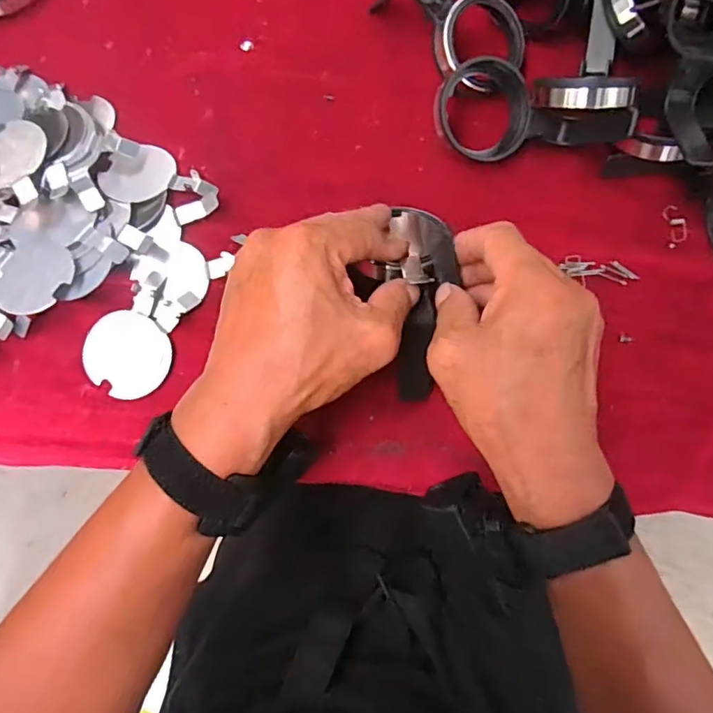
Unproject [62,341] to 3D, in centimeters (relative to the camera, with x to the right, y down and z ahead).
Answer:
(-20.3, -1.1, 38.4)

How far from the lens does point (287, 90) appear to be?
431 millimetres

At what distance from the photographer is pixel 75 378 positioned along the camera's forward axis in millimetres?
383

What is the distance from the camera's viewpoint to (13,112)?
0.417 m

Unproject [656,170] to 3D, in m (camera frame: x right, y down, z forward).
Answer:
(0.228, -0.142, 0.404)

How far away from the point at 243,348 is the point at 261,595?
0.852ft

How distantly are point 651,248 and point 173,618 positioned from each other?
1.300 ft

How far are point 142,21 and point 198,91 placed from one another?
0.088 m

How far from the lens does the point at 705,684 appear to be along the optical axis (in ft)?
0.885

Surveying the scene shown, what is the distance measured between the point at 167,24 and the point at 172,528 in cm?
40.7

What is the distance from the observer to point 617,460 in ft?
1.240

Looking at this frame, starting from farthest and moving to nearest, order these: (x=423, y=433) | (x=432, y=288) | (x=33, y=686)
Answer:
(x=423, y=433) > (x=432, y=288) > (x=33, y=686)

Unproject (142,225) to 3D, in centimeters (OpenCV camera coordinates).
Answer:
(-15.6, -9.7, 40.0)

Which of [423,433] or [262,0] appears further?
[262,0]

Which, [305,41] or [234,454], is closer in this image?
[234,454]

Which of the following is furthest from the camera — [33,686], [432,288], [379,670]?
[379,670]

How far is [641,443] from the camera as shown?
0.373 metres

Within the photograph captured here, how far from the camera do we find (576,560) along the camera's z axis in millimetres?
263

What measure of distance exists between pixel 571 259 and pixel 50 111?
0.413m

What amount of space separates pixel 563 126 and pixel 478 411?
0.257 metres

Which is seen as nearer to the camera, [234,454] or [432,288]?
[234,454]

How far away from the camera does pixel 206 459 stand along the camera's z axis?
277 mm

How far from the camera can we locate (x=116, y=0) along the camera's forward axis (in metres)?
0.452
